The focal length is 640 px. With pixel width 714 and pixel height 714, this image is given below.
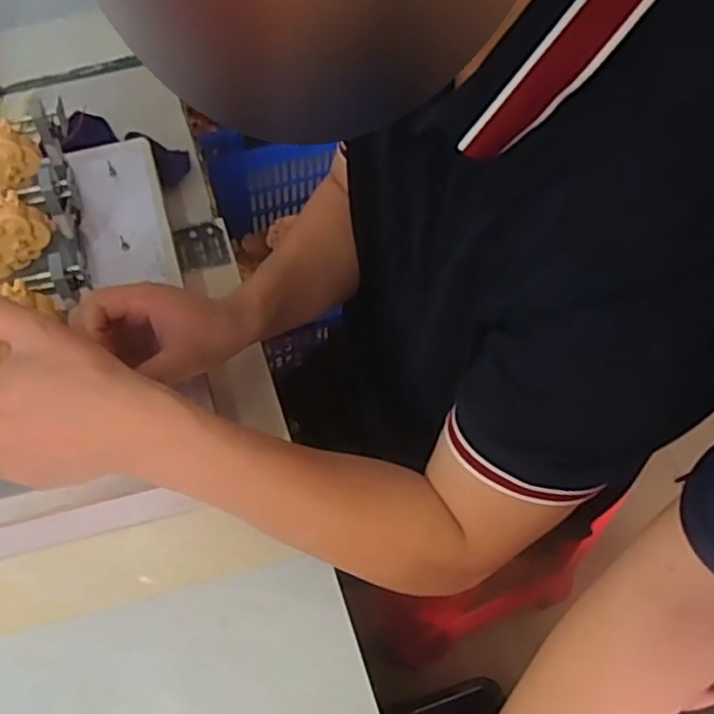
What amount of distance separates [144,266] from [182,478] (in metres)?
0.288

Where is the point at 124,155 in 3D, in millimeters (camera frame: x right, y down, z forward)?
(-242, -203, 677)

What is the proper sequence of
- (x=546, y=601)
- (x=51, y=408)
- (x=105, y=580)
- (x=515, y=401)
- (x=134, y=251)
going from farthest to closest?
(x=546, y=601) > (x=134, y=251) > (x=105, y=580) > (x=515, y=401) > (x=51, y=408)

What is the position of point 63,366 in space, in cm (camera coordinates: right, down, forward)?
(-16.7, 0.5, 35.2)

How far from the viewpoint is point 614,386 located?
381mm

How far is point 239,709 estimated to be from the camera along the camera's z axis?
0.447m

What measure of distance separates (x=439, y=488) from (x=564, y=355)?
0.113 meters

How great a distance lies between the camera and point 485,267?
1.323 ft

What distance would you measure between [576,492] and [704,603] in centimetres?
9.7

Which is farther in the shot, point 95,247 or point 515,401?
point 95,247

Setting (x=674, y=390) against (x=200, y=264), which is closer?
(x=674, y=390)

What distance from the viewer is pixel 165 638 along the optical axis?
47.0cm

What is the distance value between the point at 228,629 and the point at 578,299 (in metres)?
0.345

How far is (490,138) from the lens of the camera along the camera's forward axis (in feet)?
1.212

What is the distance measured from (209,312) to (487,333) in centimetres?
21.7

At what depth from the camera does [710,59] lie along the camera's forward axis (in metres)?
0.330

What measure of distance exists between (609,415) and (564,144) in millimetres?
146

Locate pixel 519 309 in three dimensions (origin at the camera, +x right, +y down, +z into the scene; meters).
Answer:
(0.089, -0.024, 0.387)

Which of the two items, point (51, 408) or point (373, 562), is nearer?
point (51, 408)

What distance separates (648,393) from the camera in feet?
1.236

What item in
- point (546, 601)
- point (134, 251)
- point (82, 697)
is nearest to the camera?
point (82, 697)

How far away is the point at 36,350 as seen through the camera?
34.9cm

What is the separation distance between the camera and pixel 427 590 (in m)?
0.447
